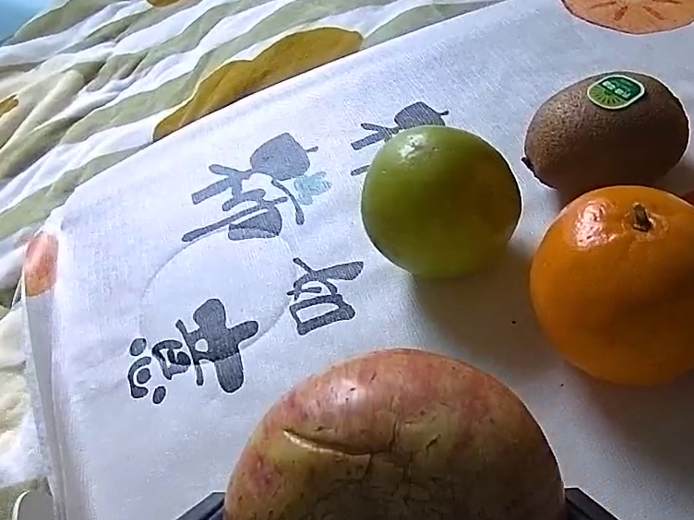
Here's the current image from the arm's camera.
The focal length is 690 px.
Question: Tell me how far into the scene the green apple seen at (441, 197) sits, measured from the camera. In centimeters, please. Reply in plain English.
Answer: 21.4 cm, roughly.

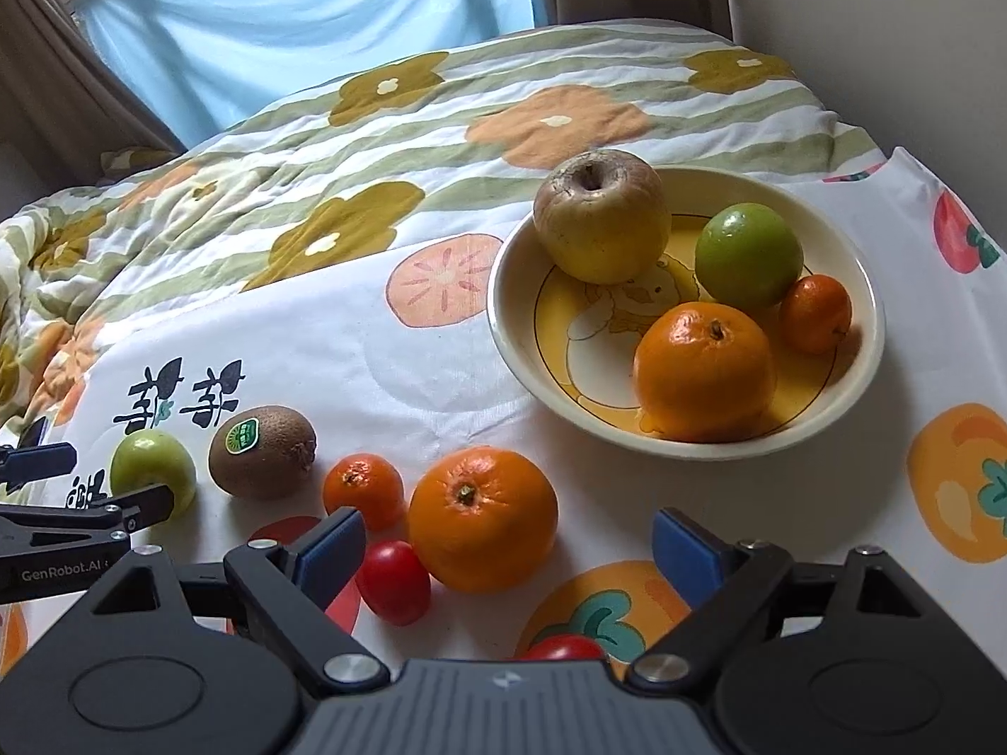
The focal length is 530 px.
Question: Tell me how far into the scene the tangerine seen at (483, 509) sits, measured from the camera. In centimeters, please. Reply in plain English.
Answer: 18.3 cm, roughly.

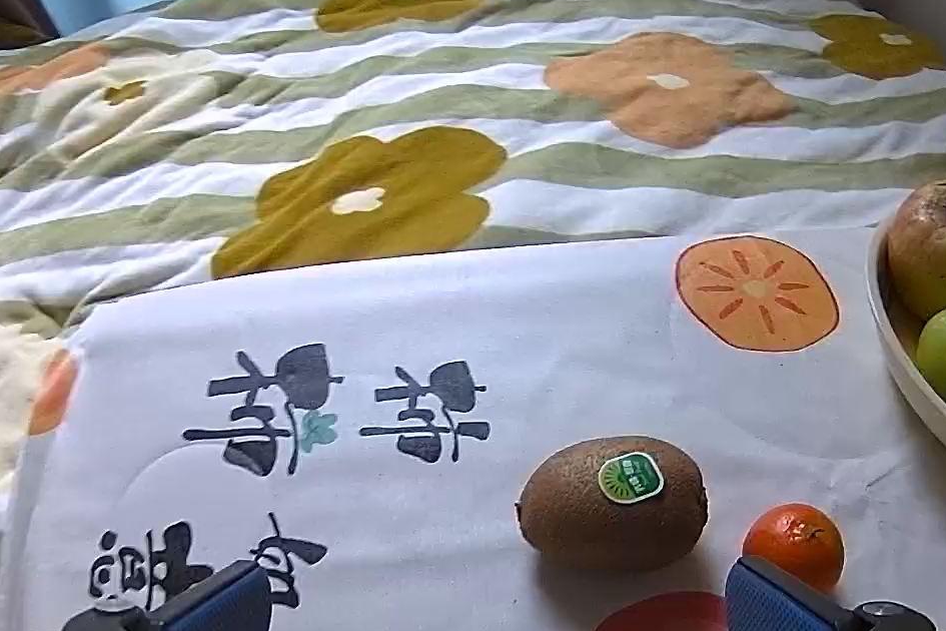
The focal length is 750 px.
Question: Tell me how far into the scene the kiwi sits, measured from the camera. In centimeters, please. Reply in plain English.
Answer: 24.1 cm, roughly.

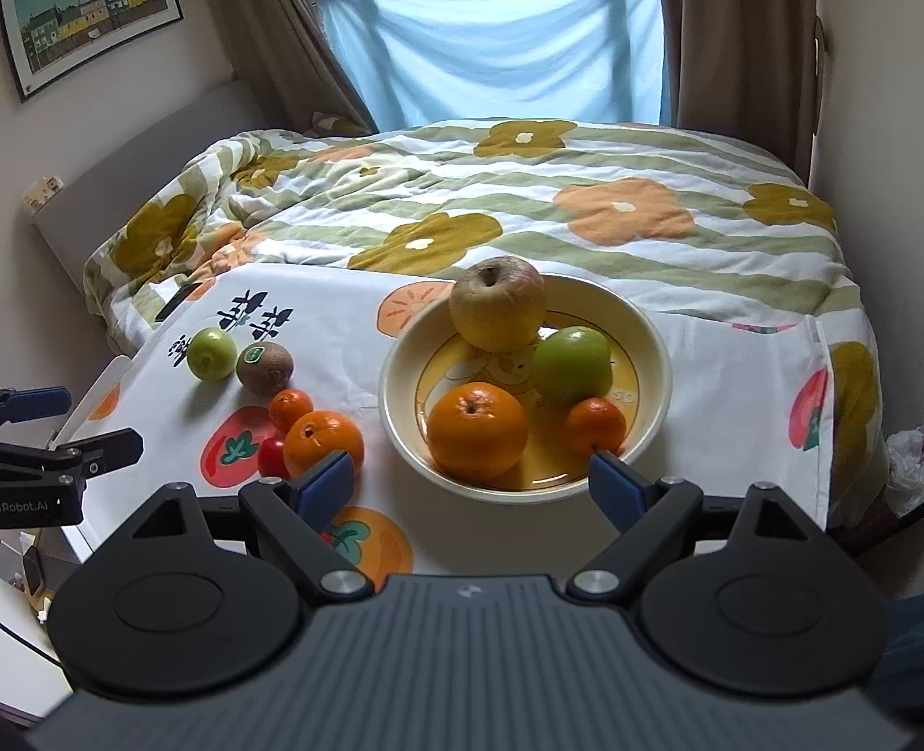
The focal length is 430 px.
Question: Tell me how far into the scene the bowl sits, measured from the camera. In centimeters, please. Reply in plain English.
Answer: 32.5 cm, roughly.

